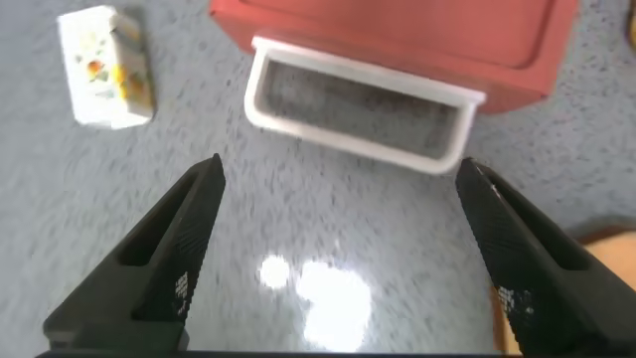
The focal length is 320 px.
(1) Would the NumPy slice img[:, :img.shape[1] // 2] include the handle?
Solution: No.
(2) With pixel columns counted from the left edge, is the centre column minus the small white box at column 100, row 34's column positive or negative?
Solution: Positive.
